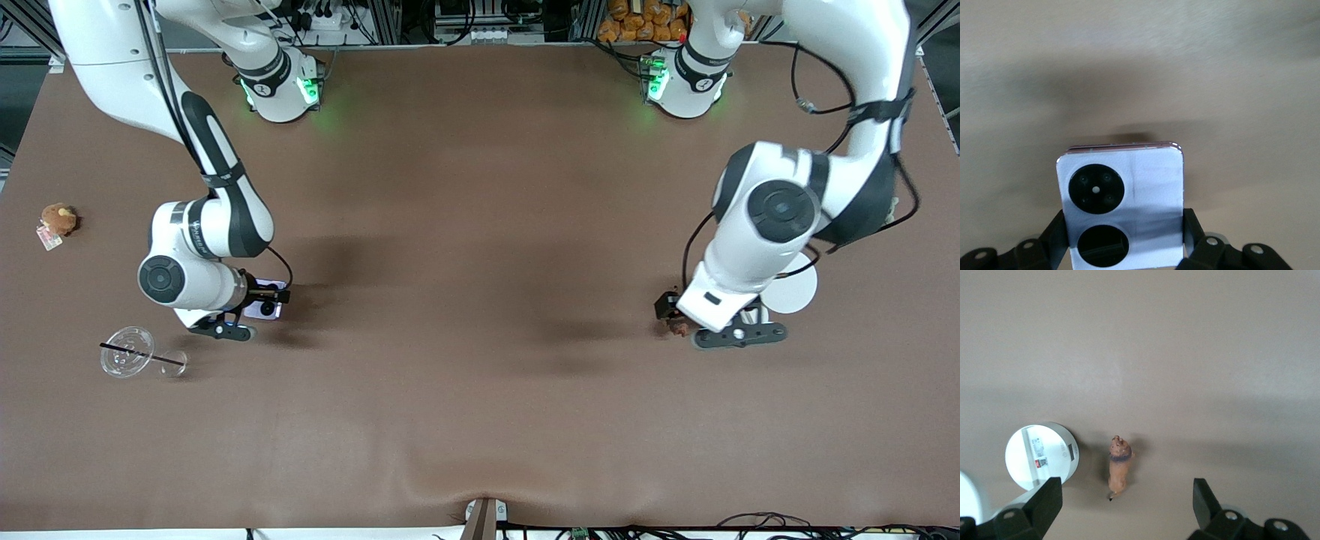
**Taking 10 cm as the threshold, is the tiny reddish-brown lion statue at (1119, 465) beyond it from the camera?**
Yep.

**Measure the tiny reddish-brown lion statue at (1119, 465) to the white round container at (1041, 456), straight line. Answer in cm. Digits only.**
13.9

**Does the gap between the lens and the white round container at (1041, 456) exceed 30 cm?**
Yep.

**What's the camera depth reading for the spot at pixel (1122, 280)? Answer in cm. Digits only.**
37.3

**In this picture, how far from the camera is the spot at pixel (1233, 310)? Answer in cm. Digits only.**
35.5

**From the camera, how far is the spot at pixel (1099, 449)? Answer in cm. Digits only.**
39.7

